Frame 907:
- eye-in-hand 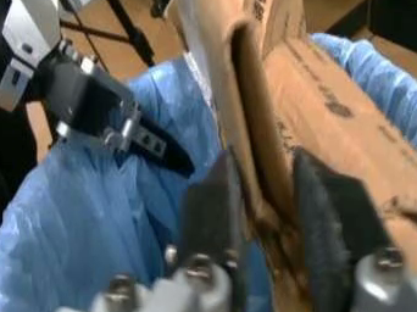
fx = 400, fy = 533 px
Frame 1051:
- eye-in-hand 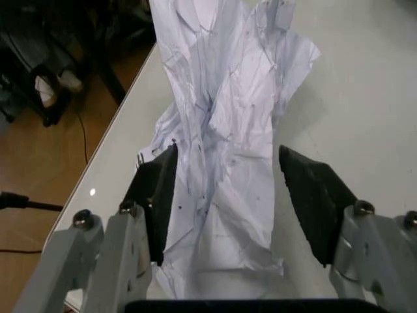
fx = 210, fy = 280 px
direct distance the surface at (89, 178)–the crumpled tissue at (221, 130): 5.6 inches
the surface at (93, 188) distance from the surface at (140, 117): 2.6 inches
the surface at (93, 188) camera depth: 7.4 inches
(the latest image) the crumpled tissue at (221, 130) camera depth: 4.8 inches
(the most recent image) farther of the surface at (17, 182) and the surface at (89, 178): The surface at (17, 182)
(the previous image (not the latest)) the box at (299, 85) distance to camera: 7.1 inches
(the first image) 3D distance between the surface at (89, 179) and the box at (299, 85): 6.3 inches
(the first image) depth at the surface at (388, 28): 13.5 inches
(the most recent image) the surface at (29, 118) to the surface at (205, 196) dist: 89.2 inches
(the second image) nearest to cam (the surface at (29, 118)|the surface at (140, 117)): The surface at (140, 117)
